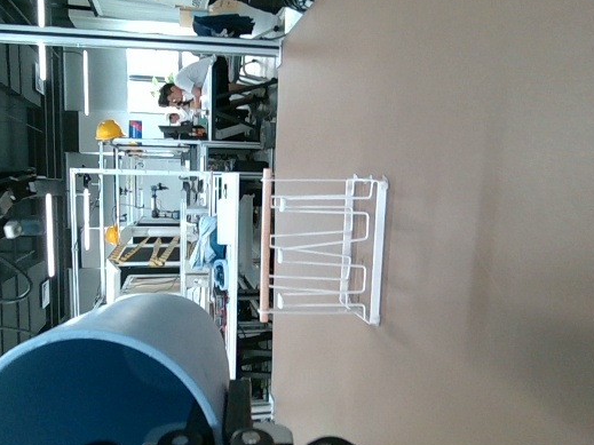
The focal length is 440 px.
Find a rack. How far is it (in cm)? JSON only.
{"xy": [325, 246], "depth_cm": 96.1}
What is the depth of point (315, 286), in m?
1.044
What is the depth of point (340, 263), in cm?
86.8
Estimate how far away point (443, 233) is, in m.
0.541
